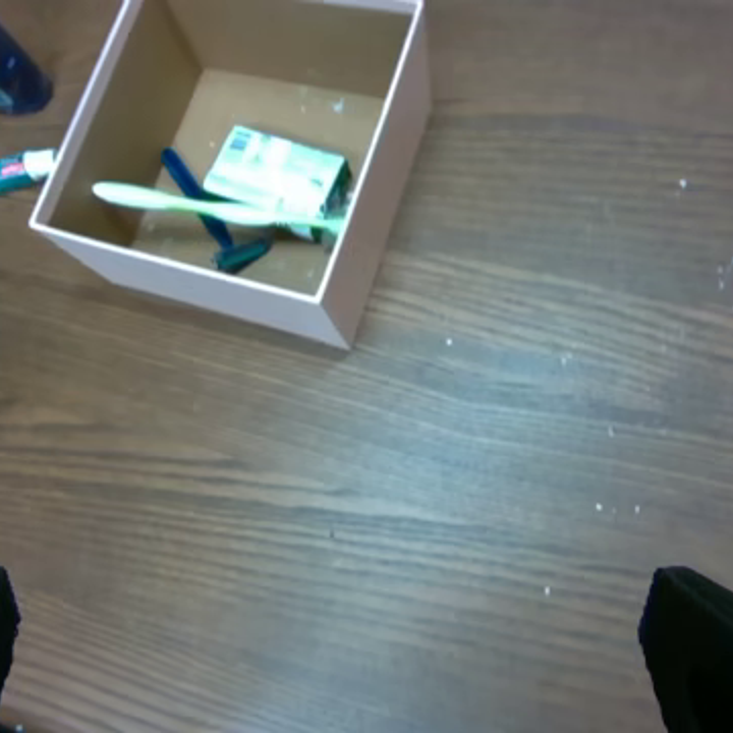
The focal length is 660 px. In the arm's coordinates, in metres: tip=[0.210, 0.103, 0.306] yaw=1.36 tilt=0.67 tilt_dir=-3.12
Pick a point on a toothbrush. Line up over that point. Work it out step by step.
Toothbrush: at (123, 194)
Going straight down, the gripper lands at: (415, 537)
Error right in the picture ~ -0.178 m
Error up in the picture ~ 0.215 m
Picture right, in the arm's axes = (cos(yaw), sin(yaw)) = (cos(1.36), sin(1.36)) = (0.209, 0.978)
Picture up, in the arm's axes = (-sin(yaw), cos(yaw)) = (-0.978, 0.209)
Move = error right * picture right + error up * picture up = -0.178 * (0.209, 0.978) + 0.215 * (-0.978, 0.209) = (-0.247, -0.129) m
Goal = tip + move = (0.210, 0.103) + (-0.247, -0.129) = (-0.037, -0.026) m
Length of the move = sqrt((-0.247)**2 + (-0.129)**2) = 0.279 m
Lined up to begin with (within 0.02 m)? 0.279 >= 0.02, so no
